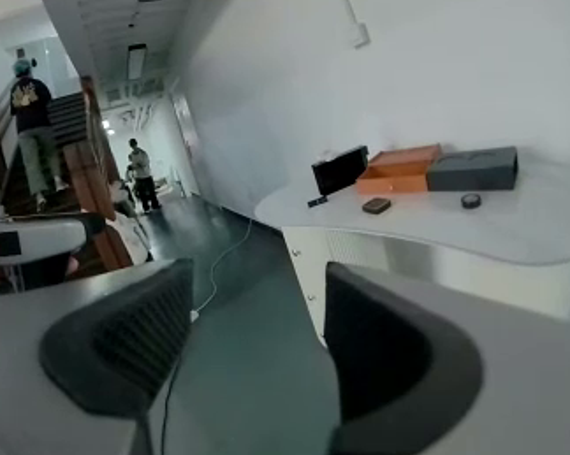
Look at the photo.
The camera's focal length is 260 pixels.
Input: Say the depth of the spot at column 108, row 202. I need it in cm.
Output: 133.3 cm
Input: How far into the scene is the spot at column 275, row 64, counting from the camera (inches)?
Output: 56.3 in
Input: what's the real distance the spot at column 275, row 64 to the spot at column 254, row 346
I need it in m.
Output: 1.659 m
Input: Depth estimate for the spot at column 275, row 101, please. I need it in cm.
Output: 162.2 cm
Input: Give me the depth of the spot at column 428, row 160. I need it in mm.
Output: 813 mm
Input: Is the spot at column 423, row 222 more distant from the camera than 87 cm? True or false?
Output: False
